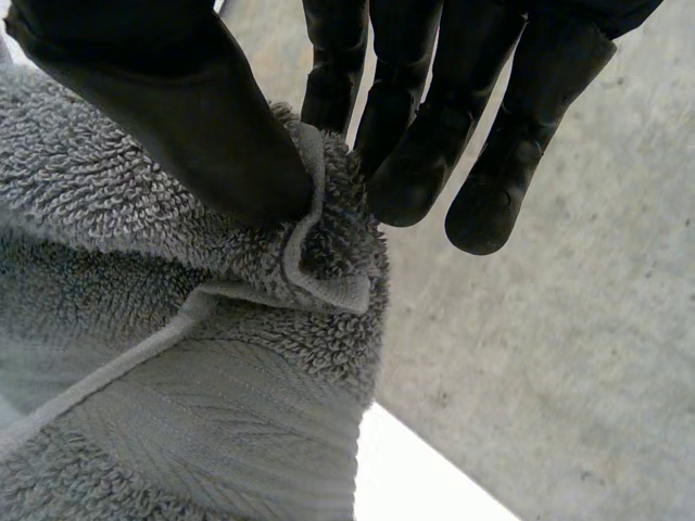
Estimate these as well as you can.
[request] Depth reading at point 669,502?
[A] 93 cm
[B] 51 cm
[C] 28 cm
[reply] B
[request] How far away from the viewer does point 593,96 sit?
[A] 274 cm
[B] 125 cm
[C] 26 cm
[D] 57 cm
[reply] D
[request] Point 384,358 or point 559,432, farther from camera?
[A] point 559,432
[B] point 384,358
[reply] B
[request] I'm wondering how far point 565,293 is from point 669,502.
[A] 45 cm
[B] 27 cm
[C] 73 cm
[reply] B
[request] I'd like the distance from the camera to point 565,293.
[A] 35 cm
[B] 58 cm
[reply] B
